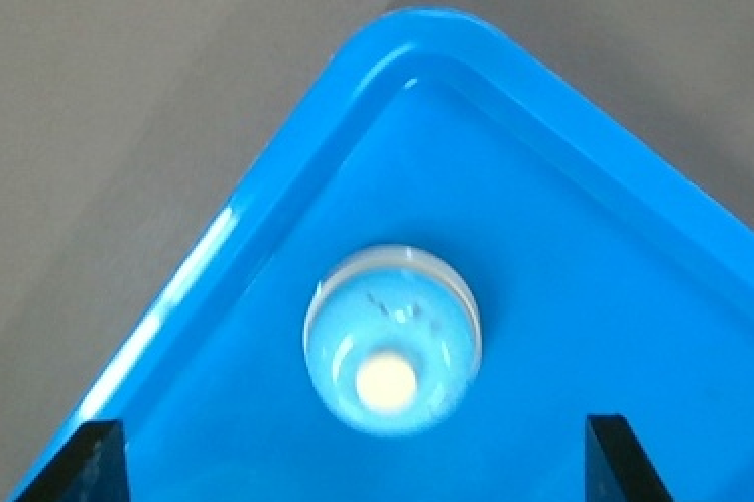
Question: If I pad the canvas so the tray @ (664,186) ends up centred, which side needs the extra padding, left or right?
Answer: right

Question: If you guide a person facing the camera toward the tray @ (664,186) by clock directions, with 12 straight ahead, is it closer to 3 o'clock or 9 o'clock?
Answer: 9 o'clock

